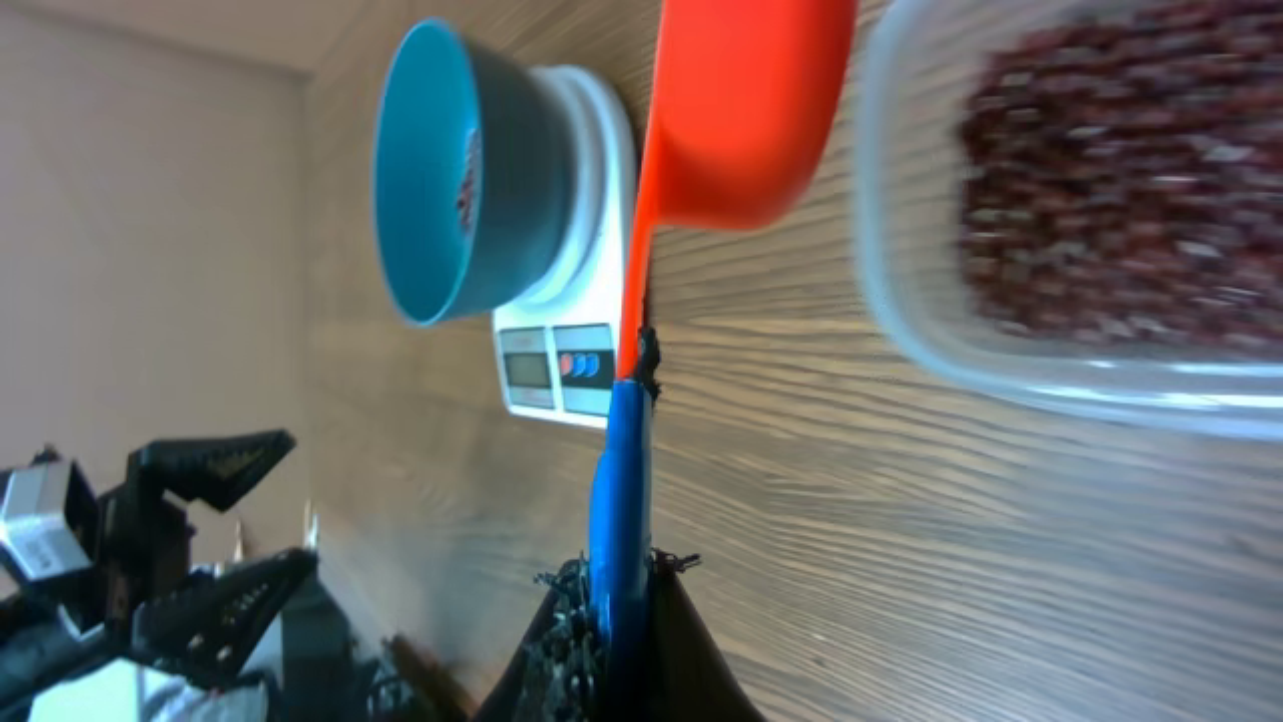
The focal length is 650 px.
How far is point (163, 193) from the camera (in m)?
0.891
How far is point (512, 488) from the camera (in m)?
0.514
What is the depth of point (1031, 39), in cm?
17.8
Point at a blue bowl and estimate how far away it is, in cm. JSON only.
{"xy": [448, 197], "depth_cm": 44.9}
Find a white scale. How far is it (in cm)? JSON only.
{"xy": [558, 323], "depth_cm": 40.9}
